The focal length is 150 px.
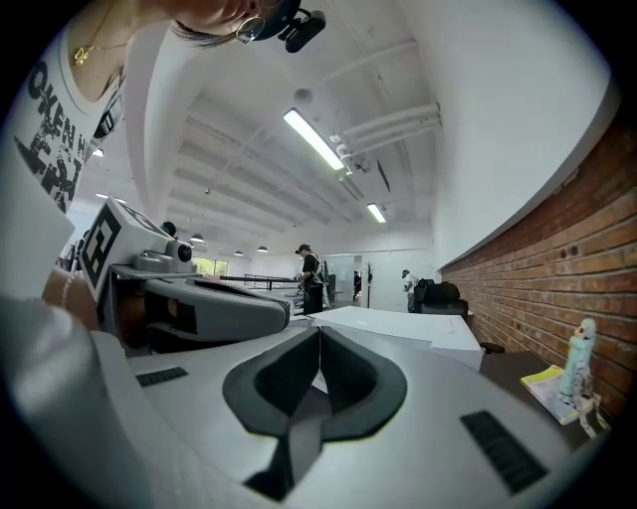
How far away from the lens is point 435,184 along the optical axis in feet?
8.032

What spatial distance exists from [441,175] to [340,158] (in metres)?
1.627

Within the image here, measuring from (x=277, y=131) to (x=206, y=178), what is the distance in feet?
8.057

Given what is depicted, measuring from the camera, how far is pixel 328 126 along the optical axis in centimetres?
180.5

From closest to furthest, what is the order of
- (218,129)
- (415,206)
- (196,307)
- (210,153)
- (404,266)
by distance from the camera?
(196,307) < (218,129) < (210,153) < (415,206) < (404,266)

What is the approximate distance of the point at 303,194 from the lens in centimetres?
424.2

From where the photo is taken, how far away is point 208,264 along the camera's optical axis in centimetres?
529.2

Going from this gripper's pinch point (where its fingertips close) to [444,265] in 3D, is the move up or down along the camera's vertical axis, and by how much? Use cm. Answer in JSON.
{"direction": "down", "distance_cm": 21.1}

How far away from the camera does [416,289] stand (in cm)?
267.5

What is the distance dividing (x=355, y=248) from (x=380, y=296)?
6.376ft

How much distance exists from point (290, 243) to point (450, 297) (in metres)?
5.659

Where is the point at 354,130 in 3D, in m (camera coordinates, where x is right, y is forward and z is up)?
(0.403, 1.461, 1.467)

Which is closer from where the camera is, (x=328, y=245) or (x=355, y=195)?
(x=355, y=195)

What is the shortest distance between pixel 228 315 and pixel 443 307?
165.7 cm

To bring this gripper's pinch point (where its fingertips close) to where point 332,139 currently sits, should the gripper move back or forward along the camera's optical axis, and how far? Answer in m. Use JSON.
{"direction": "forward", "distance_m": 1.539}

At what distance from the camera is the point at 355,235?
5.481 meters

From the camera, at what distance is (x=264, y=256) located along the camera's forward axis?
230.40 inches

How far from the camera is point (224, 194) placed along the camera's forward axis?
367.6 cm

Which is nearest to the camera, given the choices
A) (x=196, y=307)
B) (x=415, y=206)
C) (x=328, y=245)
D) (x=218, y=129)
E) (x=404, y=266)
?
(x=196, y=307)

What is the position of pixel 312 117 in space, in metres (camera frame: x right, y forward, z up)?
(-0.124, 1.654, 1.896)

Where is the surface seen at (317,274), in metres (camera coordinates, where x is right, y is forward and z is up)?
(-0.067, 2.519, -0.366)

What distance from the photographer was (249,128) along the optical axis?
1889 mm

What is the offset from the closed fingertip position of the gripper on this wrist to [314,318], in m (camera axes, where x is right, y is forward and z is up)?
(-0.014, 0.329, -0.147)

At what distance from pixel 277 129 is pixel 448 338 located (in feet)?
9.982

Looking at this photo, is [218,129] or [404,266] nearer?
[218,129]

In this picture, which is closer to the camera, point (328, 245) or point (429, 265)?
point (429, 265)

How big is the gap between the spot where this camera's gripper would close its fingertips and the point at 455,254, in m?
2.500
